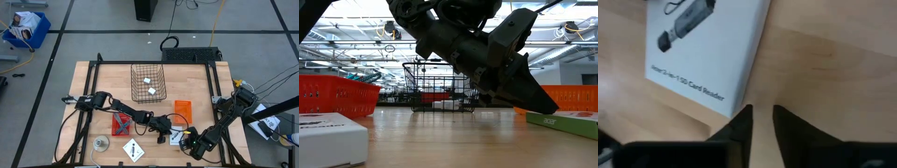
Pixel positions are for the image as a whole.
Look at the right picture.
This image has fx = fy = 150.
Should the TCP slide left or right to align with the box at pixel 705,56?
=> To grasp the box at pixel 705,56, the jaws have to slide left.
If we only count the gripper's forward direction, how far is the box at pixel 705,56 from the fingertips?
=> The along-axis distance from the fingertips to the box at pixel 705,56 works out to 6 millimetres.
